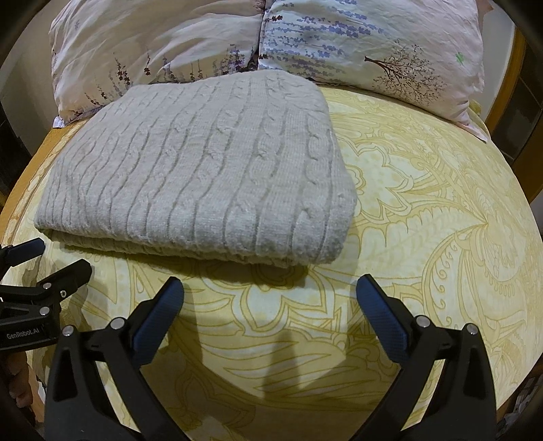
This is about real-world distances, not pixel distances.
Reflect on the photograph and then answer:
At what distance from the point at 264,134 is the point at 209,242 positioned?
6.8 cm

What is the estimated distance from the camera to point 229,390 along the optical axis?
0.07 m

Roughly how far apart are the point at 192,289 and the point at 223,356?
40mm

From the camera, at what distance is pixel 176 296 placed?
91mm

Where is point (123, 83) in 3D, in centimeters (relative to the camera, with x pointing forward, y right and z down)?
(24.0, -25.8, -23.7)

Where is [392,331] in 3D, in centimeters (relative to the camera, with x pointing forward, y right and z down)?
(6.3, 4.8, 4.4)

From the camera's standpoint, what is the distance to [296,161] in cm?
10.1

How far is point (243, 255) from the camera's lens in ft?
0.30

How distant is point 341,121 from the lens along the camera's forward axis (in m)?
0.20

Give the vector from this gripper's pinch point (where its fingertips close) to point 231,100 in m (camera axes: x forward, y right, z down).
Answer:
(0.009, -0.030, -0.126)

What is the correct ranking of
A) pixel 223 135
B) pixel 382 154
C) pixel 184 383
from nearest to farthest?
pixel 184 383 < pixel 223 135 < pixel 382 154

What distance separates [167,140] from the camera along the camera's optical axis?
0.11 m

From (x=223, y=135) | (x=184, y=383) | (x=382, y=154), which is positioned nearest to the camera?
(x=184, y=383)

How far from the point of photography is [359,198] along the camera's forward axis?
0.14 m

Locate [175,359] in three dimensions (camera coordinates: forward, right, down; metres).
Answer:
(0.080, -0.048, 0.070)

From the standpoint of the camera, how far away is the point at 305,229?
8.3 cm

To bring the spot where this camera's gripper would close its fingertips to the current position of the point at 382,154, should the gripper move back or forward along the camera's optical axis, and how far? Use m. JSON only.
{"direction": "forward", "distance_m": 0.042}

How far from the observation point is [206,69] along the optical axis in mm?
251

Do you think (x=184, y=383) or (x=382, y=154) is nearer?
(x=184, y=383)

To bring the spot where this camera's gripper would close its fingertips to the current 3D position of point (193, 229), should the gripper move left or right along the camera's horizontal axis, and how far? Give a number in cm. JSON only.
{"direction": "left", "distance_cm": 3.4}

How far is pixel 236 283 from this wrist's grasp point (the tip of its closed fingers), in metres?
0.03

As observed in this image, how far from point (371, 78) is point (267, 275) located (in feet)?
0.98

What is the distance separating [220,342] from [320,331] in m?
0.05

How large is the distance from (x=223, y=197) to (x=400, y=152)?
0.18 m

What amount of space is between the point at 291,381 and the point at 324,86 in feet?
1.09

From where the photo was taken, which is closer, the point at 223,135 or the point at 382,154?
the point at 223,135
